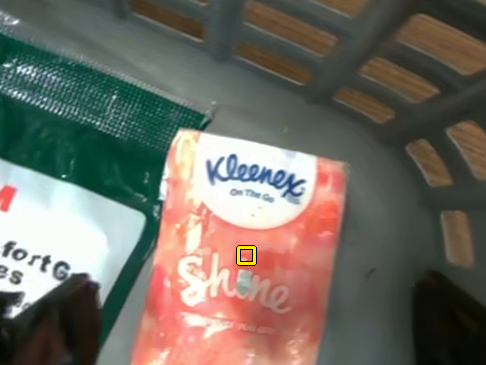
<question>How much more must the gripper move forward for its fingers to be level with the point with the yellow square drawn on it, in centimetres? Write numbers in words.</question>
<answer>three centimetres</answer>
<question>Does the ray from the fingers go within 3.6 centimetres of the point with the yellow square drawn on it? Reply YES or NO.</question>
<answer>YES</answer>
